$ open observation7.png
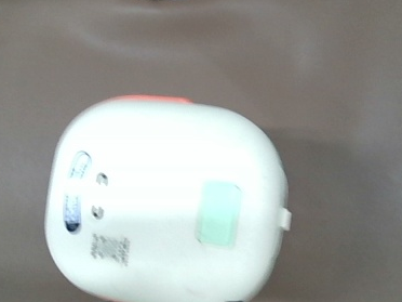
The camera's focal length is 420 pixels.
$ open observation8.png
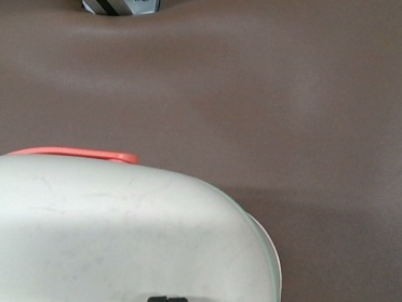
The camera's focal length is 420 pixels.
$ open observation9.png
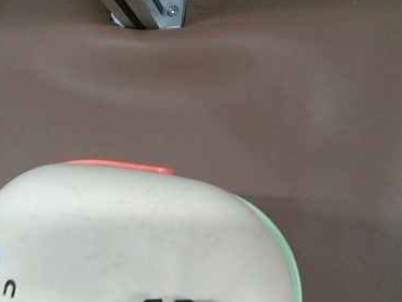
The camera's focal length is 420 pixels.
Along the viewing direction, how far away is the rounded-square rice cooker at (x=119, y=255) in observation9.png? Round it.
17 cm
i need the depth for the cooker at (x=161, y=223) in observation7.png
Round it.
31 cm
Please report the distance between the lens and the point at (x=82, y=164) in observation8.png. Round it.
19 cm
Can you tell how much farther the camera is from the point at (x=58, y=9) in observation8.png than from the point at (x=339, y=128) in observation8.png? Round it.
8 cm
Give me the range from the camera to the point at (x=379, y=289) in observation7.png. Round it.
43 cm
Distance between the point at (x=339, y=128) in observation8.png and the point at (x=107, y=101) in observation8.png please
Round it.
22 cm
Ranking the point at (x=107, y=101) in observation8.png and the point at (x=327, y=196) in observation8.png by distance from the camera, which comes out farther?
the point at (x=107, y=101) in observation8.png
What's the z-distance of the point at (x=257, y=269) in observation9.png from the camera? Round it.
17 cm
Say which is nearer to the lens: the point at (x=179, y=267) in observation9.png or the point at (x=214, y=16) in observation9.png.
the point at (x=179, y=267) in observation9.png
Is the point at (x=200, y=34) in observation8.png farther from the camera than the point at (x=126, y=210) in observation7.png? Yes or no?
yes
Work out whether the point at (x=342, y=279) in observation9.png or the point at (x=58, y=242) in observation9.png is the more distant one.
the point at (x=342, y=279) in observation9.png
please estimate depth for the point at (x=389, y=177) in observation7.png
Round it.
45 cm
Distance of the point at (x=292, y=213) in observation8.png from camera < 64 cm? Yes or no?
yes
